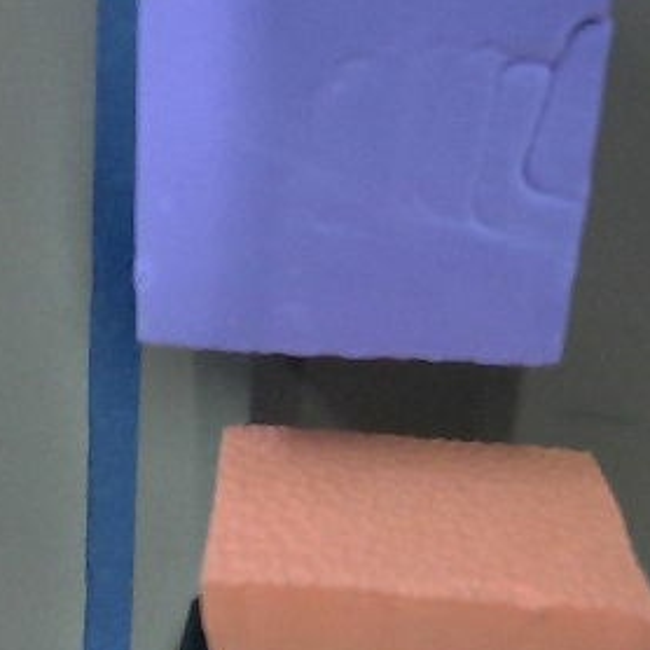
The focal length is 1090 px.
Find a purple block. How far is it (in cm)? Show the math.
Position in the image: (368, 115)
Edge pixels: (136, 103), (599, 126)
Size in pixels = √((599 − 136)² + (126 − 103)²) = 464 px
Real size ≈ 6.1 cm
Depth = focal length × real size ÷ size in pixels = 1090 × 6.1 ÷ 464 = 14.3 cm
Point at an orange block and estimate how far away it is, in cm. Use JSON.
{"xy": [429, 646], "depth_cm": 13.5}
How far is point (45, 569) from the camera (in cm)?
22.5
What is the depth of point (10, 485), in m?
0.220
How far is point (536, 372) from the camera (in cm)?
21.4
